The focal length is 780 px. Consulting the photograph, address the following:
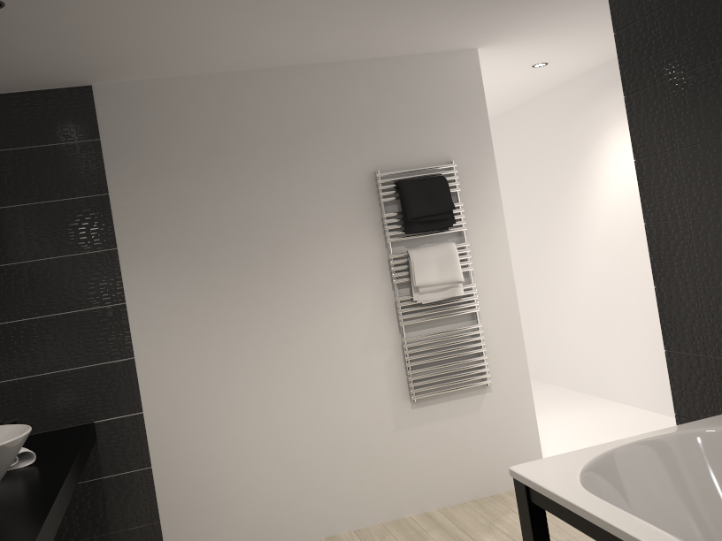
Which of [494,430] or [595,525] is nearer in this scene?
[595,525]

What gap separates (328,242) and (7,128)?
5.59ft

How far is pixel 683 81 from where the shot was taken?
2.99m

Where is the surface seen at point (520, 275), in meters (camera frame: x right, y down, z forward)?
(1.51, 0.04, 7.41)

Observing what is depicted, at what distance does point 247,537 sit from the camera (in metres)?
4.13

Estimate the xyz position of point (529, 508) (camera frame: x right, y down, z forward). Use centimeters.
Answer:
(56, 79, 261)

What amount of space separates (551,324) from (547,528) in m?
4.49

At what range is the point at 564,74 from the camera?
226 inches

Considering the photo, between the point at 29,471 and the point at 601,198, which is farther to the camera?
the point at 601,198

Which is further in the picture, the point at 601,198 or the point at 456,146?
the point at 601,198

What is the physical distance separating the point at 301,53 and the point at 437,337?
1.71 metres

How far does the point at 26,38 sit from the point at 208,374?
1.84m

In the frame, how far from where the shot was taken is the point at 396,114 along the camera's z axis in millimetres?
4350

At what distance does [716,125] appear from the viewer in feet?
9.39

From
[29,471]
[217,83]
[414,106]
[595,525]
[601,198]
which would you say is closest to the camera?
[595,525]

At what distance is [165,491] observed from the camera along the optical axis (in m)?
4.03

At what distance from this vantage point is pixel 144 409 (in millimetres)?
4013

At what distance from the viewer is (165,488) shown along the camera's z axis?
13.2ft

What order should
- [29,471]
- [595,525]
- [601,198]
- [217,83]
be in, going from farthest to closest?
[601,198] → [217,83] → [29,471] → [595,525]

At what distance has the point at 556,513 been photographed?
2428 millimetres

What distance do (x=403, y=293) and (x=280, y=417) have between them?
3.10 ft

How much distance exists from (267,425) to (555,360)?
11.9 ft

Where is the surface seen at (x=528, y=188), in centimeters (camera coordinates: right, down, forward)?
(150, -73, 696)
